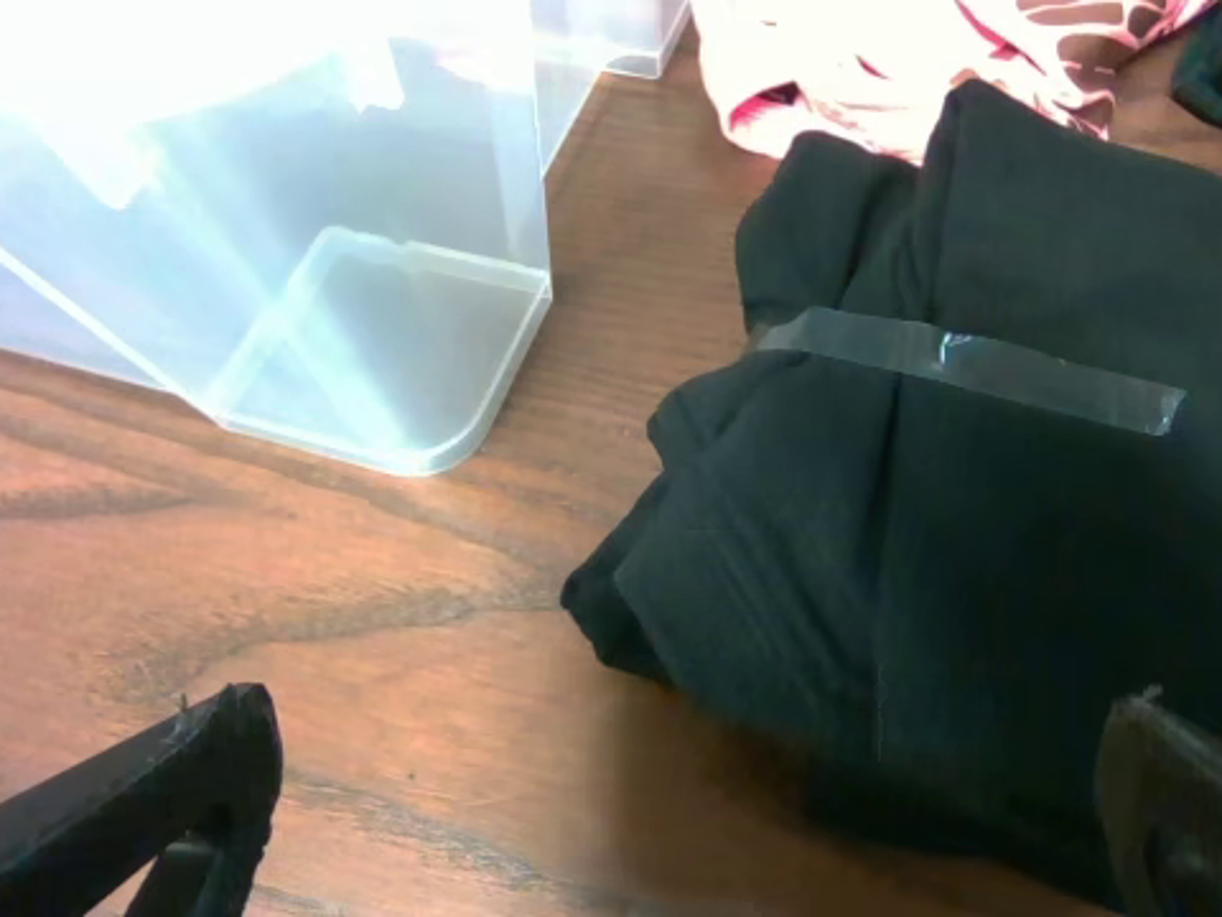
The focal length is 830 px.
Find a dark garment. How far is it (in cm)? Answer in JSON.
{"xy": [917, 561], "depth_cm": 15.7}
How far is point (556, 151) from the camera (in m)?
0.271
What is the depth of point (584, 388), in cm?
22.5
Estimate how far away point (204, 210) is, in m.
0.121
